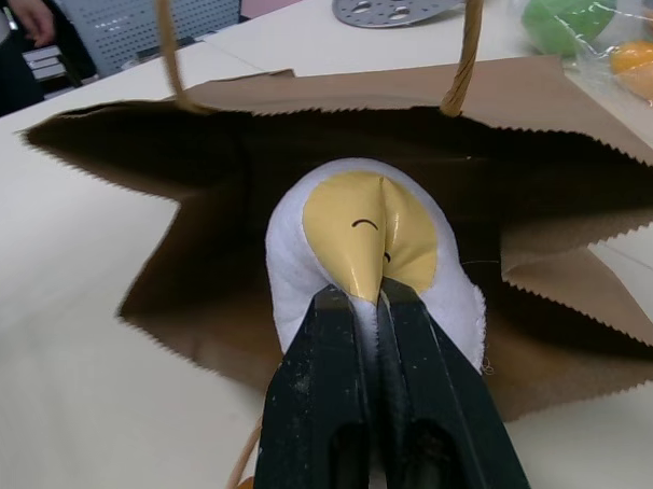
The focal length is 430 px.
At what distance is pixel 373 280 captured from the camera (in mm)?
87

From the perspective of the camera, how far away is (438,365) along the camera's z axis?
6.5 cm

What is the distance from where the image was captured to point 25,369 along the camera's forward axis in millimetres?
238

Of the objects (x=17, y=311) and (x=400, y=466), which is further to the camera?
(x=17, y=311)

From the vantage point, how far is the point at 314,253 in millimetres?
98

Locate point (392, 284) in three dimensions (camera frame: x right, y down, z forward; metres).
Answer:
(0.014, 0.009, 0.090)

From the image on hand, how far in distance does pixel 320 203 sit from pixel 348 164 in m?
0.021

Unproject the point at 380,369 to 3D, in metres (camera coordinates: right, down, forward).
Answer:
(0.010, 0.022, 0.074)

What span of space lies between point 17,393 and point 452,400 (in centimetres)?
25.8

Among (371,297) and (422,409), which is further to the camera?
(371,297)

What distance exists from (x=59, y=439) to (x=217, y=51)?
1.717 feet

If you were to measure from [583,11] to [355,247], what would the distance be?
0.391m

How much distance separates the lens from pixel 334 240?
9.4 cm

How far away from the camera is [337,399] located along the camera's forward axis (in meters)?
0.060

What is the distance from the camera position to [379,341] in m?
0.078

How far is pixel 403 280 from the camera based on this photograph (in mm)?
99

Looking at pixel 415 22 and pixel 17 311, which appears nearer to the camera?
pixel 17 311
